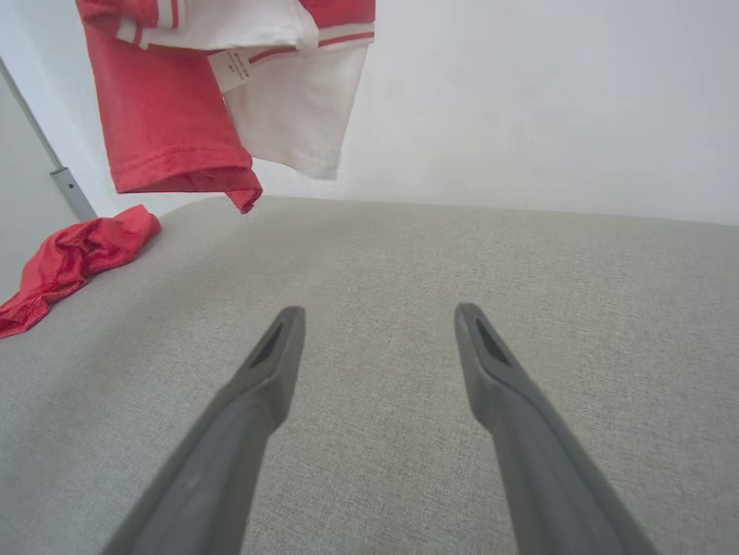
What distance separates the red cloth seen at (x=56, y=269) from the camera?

Its depth is about 46 centimetres.

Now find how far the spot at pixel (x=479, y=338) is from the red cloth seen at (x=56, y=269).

It comes to 54 centimetres.

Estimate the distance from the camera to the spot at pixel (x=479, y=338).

10 centimetres from the camera.

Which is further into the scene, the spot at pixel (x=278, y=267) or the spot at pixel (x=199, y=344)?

The spot at pixel (x=278, y=267) is more distant.

